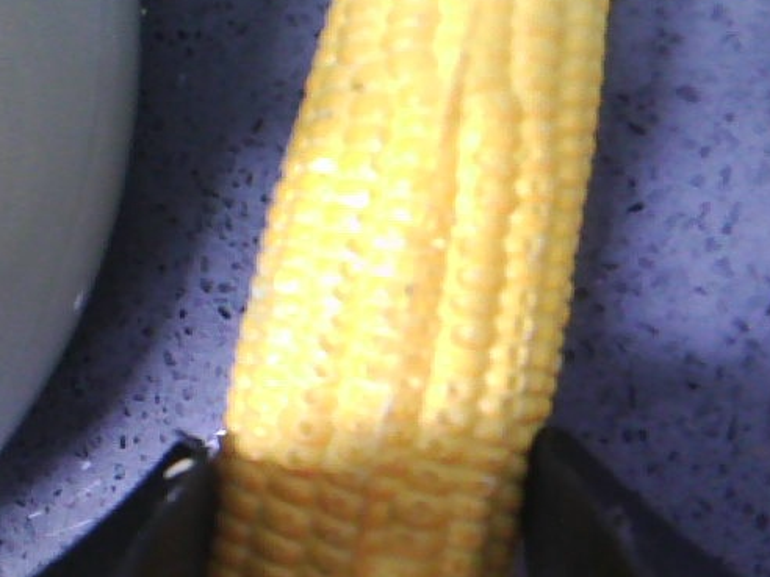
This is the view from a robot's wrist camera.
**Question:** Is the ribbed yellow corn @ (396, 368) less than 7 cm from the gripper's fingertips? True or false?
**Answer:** true

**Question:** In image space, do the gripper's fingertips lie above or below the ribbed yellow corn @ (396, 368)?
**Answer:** below

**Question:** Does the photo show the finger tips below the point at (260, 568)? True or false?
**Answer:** false

